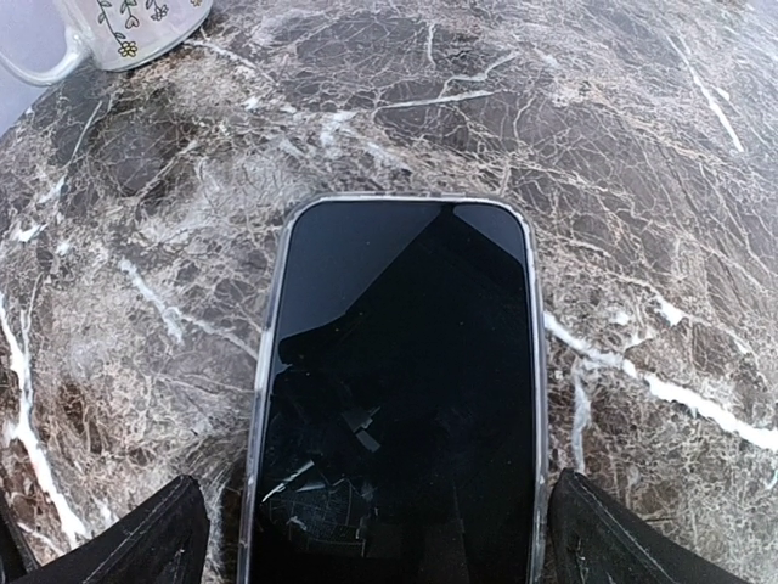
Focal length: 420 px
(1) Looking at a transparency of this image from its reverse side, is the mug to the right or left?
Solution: right
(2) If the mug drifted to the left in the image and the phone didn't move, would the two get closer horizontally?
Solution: no
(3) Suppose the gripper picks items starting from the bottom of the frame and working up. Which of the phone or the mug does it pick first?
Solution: the phone
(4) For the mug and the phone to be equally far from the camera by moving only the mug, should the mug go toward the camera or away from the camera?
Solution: toward the camera
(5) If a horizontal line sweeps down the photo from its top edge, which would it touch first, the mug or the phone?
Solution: the mug
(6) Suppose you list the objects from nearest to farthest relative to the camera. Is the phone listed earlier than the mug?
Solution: yes
